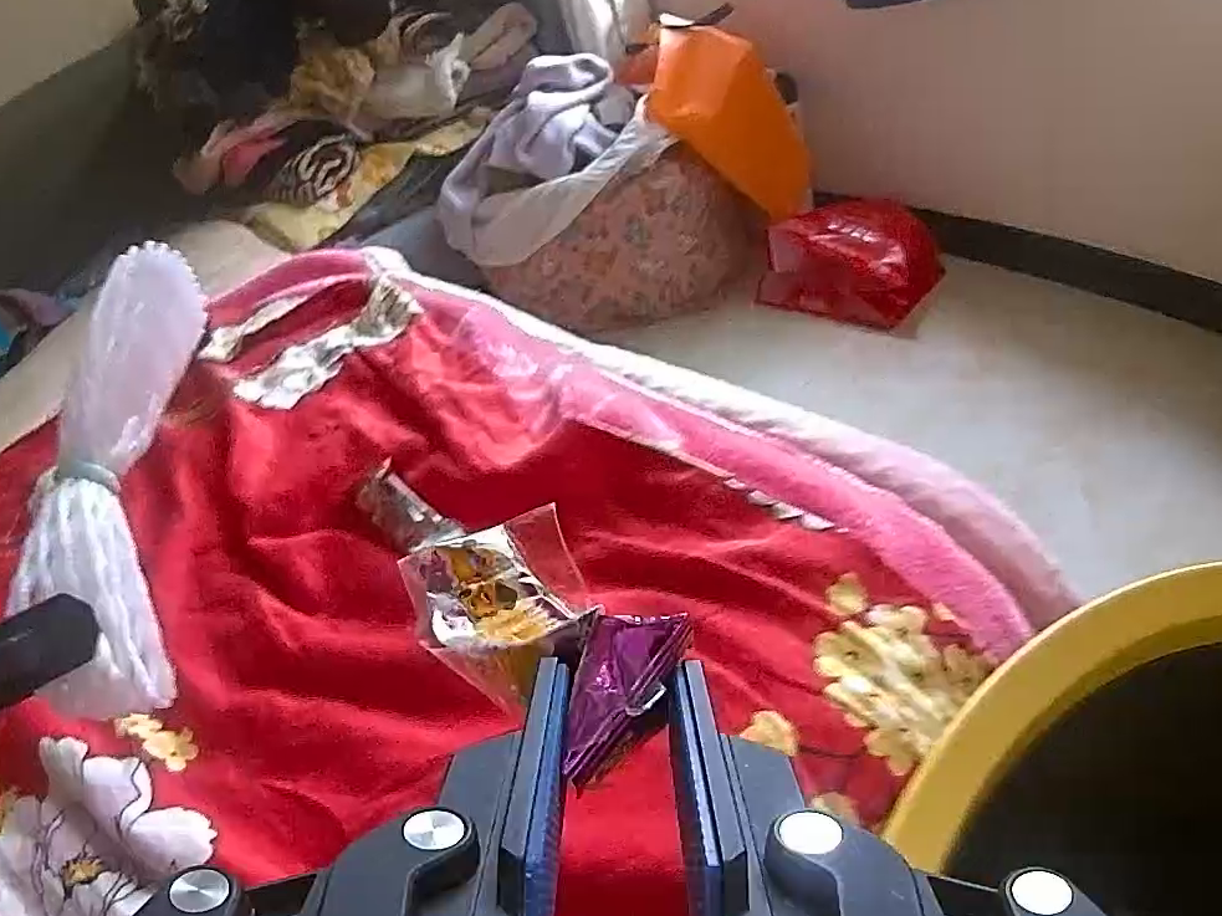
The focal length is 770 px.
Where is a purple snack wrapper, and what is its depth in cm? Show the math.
Position in the image: (628, 659)
Endpoints: (573, 683), (659, 712)
Size in pixels = √((659 - 573)² + (712 - 683)²) = 91 px
Actual size ≈ 1.4 cm
Depth = focal length · actual size / size in pixels = 770 · 1.4 / 91 = 11.8 cm
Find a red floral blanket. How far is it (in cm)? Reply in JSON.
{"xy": [849, 625], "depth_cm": 25.1}
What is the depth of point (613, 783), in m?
0.225
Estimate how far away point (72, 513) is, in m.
0.167
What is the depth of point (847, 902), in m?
0.066
